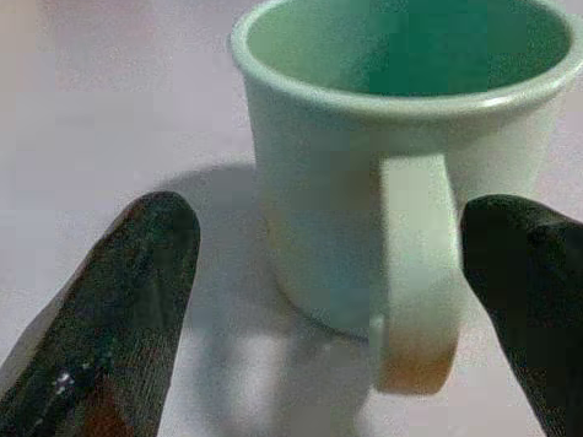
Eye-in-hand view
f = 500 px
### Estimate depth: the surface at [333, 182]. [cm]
roughly 10.7 cm

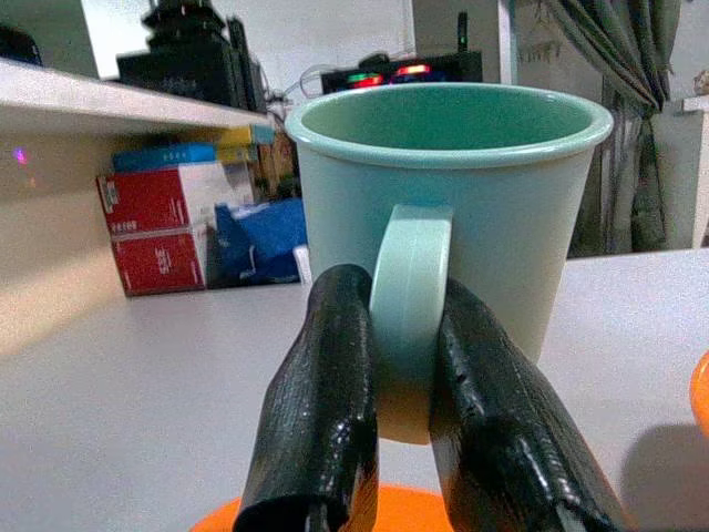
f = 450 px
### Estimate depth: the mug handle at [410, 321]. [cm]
roughly 7.3 cm

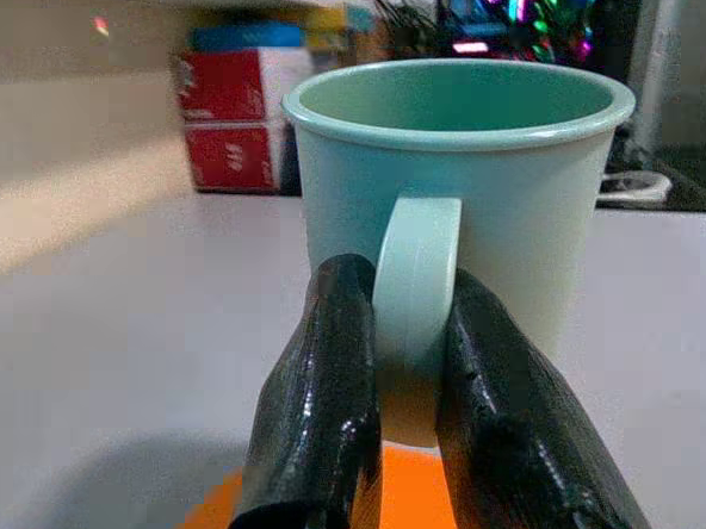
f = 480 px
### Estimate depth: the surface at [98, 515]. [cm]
roughly 22.3 cm

